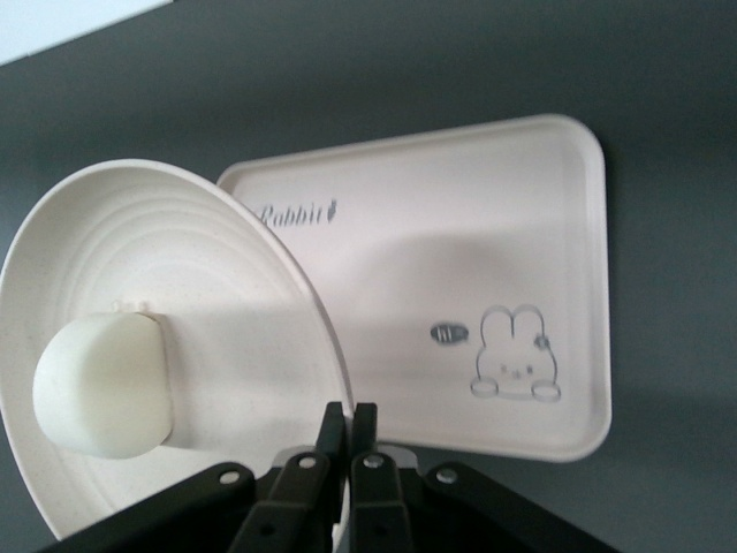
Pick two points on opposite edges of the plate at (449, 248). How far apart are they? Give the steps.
Physical size: about 22.7 cm
Edges: (405, 137), (454, 448)
Size in the image = sqrt((454 - 405)^2 + (448 - 137)^2) = 315 px
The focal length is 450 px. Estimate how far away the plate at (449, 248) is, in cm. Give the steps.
Depth = focal length * physical size / size in the image = 450 * 22.7 / 315 = 32.4 cm
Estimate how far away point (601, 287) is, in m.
0.278
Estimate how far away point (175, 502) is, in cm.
10.3
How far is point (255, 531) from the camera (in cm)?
8.7
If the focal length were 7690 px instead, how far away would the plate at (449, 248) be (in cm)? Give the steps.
Depth = focal length * physical size / size in the image = 7690 * 22.7 / 315 = 554.2 cm
